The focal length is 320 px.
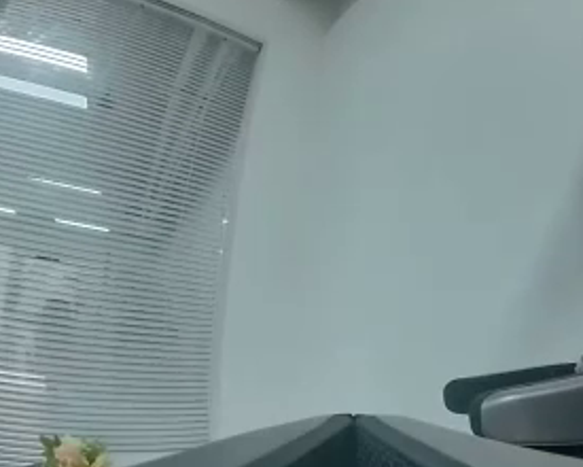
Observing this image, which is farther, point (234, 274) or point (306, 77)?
point (306, 77)

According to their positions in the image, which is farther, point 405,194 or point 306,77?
point 306,77

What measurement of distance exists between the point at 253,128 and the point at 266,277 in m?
0.60

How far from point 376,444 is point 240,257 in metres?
1.11

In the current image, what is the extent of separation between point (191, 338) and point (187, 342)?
21 mm

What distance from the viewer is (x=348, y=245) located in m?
1.02

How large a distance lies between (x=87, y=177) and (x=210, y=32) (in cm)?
82.1

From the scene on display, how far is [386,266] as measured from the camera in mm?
846

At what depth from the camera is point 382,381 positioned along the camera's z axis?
0.76 m

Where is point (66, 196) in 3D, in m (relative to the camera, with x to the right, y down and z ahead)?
(-0.736, -0.127, 0.986)

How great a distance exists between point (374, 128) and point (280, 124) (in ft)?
1.55

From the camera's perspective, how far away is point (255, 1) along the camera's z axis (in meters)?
1.45

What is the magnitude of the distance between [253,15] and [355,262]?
1288 mm

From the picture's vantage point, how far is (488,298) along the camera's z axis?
56.8 centimetres

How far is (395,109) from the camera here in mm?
971

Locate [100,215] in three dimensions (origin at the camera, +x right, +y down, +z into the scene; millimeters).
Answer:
(-631, -64, 1027)

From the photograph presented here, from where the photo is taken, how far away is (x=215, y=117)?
1286mm

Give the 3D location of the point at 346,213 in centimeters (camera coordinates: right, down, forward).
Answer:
(18.4, -7.0, 107.0)

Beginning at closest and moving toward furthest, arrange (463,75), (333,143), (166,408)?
(463,75)
(166,408)
(333,143)

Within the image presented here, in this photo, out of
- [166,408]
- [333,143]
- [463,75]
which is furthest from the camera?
[333,143]

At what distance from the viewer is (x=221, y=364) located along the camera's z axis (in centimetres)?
106.6

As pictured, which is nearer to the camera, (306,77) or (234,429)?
(234,429)

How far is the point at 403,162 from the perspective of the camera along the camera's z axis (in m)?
0.88
